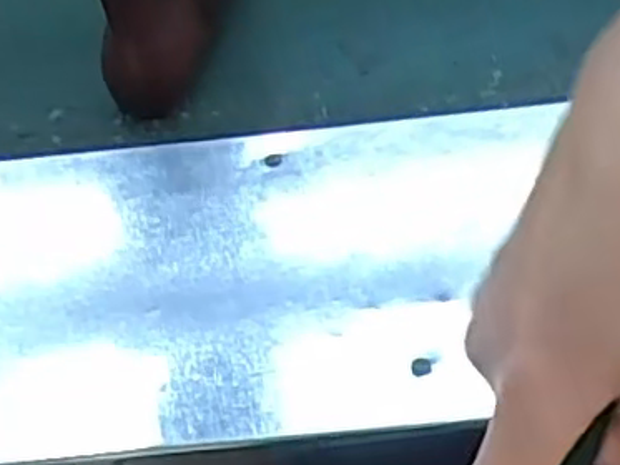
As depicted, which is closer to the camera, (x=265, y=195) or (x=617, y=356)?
(x=617, y=356)

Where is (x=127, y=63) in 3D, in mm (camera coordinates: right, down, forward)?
(-128, -118, 689)

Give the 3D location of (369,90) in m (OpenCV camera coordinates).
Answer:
(0.043, -0.102, 0.717)

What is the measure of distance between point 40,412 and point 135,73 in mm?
275

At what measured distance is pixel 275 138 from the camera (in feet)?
2.090

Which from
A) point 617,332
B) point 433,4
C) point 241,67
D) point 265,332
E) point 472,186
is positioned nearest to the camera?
point 617,332

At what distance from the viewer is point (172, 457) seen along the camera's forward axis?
0.501 meters

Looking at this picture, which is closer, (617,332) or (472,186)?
(617,332)

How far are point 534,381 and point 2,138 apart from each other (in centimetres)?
55.5

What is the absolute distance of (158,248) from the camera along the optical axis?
0.595 m

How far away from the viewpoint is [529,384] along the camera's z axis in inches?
9.84

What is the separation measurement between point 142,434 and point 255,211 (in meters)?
0.163

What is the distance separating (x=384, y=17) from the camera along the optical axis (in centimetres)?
77.6

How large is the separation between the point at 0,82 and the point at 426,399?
0.426 m

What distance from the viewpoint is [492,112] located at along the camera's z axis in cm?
64.8

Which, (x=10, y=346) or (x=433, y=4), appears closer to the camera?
(x=10, y=346)

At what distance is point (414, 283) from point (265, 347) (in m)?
0.093

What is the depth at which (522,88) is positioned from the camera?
708 millimetres

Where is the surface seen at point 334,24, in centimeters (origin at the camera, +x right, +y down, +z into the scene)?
(1.9, -16.1, 77.1)

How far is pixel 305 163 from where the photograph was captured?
0.630 meters

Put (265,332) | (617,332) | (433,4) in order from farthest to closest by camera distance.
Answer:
(433,4) > (265,332) > (617,332)

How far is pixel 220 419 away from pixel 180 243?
0.422 feet

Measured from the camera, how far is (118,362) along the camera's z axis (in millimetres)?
534
